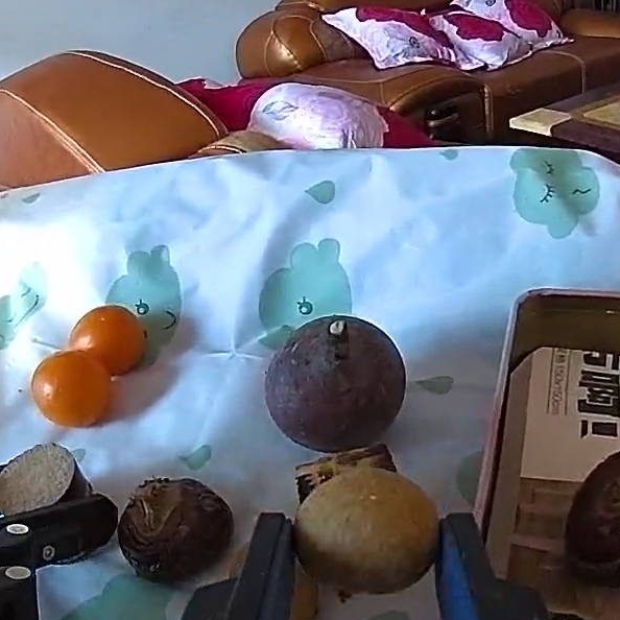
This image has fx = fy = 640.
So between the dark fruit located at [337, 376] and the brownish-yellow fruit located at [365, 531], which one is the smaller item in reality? the brownish-yellow fruit
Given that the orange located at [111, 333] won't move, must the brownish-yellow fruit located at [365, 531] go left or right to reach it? left
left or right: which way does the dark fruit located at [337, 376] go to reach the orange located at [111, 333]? left
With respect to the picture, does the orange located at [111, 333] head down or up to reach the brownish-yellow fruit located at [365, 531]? down
